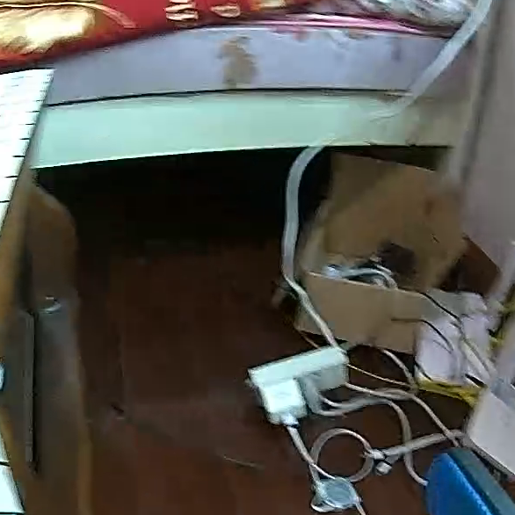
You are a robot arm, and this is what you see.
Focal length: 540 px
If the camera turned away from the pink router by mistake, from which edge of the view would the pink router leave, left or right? right
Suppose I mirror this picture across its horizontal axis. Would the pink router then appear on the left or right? right
